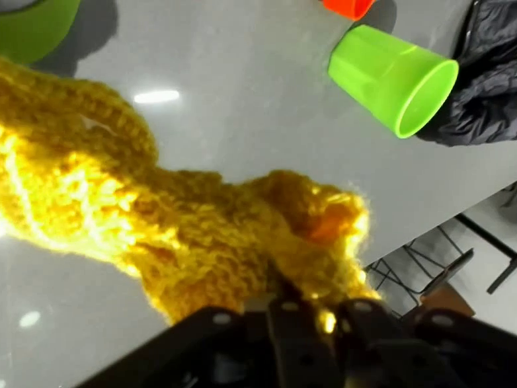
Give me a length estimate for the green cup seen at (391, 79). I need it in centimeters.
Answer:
Approx. 12.7 centimeters
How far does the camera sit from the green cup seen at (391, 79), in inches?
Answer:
Approx. 18.6 inches
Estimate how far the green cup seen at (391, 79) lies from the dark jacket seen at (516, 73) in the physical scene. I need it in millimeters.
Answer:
Approx. 390 millimeters
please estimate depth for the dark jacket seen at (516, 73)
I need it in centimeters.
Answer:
Approx. 72.7 centimeters
